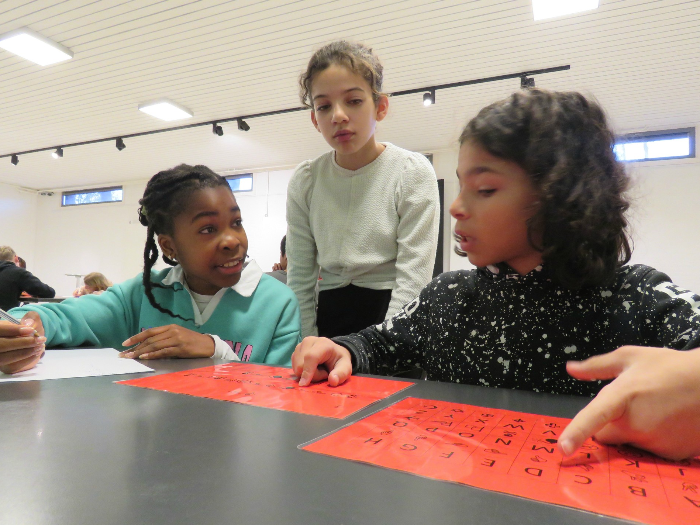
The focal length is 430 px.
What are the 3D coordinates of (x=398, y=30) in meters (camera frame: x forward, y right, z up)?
(3.00, 0.34, 1.61)

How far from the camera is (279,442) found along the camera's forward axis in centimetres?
36

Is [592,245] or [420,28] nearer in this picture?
[592,245]

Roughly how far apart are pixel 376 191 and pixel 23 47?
3.68 metres

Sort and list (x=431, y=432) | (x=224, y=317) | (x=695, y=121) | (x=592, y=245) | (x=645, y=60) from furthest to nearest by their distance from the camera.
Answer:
1. (x=695, y=121)
2. (x=645, y=60)
3. (x=224, y=317)
4. (x=592, y=245)
5. (x=431, y=432)

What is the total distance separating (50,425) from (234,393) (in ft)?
0.63

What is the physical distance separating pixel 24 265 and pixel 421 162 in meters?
6.48

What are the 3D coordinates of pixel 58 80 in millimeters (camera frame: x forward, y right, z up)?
(3907, -2617, 1634)

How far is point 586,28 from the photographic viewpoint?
2.90 meters

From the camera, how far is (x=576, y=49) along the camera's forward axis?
315 centimetres

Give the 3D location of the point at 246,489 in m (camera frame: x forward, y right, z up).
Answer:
(0.26, -0.06, -0.14)

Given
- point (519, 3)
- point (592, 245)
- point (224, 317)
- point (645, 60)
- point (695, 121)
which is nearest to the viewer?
point (592, 245)

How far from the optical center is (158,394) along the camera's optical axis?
53cm

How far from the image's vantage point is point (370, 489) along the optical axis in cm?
27

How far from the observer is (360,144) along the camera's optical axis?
115 cm

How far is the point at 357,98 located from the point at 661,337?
0.86 meters

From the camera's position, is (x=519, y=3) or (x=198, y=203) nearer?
(x=198, y=203)

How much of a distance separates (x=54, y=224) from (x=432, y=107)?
7445 mm

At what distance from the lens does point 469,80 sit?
371 centimetres

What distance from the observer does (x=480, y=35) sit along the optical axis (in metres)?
3.03

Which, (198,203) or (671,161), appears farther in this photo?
(671,161)

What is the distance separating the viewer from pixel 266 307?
42.5 inches

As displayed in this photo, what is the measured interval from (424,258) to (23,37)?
3752 millimetres
